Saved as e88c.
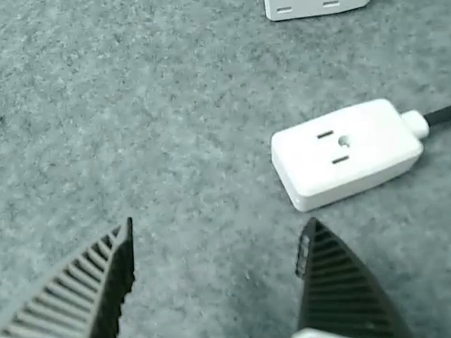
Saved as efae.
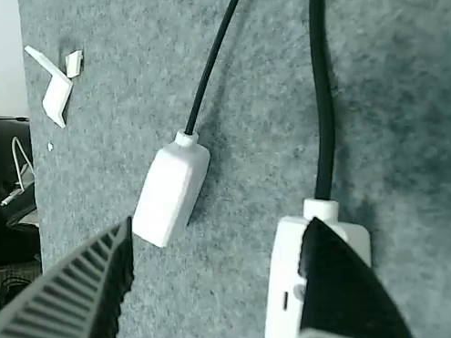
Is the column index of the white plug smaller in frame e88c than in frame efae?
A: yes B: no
B

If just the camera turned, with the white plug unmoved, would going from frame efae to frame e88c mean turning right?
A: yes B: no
B

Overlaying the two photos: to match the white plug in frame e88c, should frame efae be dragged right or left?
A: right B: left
A

